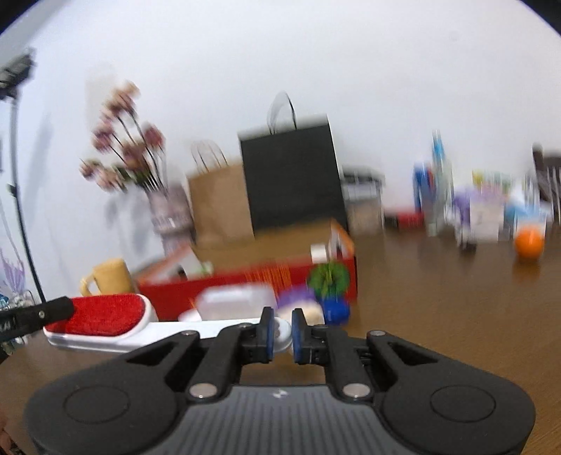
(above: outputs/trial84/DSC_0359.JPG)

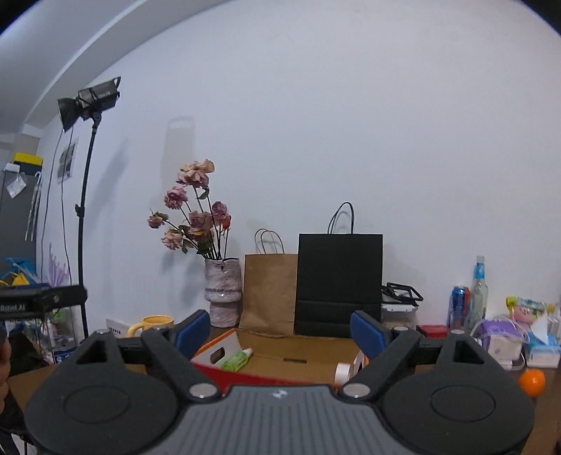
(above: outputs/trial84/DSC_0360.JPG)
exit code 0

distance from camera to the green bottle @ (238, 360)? About 54.7 cm
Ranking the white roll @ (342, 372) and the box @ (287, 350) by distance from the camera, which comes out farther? The box
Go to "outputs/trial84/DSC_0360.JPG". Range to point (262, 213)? About 93.0 cm
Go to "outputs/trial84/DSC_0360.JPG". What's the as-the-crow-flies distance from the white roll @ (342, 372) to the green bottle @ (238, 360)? About 23.0 cm
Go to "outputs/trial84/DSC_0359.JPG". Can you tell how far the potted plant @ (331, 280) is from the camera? About 33.6 cm
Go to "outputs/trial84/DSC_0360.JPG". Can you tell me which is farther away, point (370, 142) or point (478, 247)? Point (370, 142)
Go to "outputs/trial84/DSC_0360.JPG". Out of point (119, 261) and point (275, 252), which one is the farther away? Point (119, 261)
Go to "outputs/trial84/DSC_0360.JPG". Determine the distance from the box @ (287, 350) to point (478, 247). About 68.0 cm
